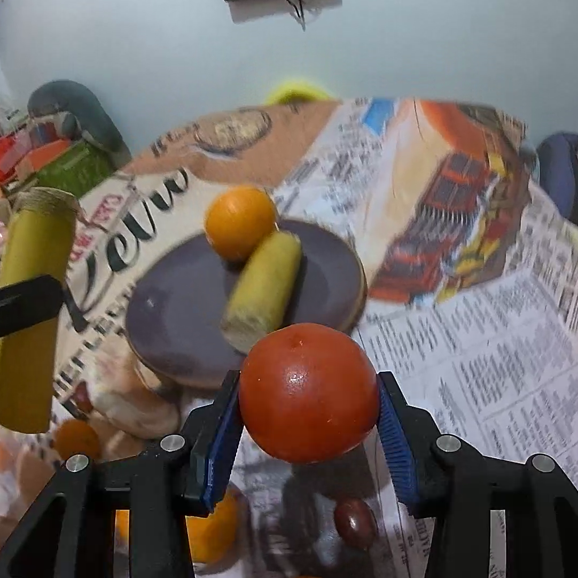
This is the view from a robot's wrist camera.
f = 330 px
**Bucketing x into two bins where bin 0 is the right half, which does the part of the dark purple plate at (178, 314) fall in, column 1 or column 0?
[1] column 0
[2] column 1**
[2] column 1

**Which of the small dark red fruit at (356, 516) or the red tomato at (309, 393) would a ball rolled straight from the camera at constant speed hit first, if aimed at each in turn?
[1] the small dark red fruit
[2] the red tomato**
[2] the red tomato

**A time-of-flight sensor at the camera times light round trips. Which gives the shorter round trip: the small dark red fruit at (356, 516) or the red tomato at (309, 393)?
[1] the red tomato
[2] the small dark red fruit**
[1] the red tomato

